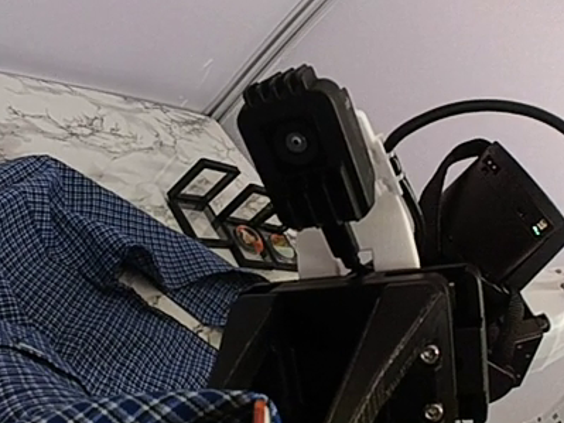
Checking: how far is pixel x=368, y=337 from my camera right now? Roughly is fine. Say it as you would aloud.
Thirteen centimetres
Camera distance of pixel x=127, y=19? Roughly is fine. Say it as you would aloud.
Sixty-two centimetres
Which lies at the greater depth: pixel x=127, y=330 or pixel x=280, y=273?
Pixel x=280, y=273
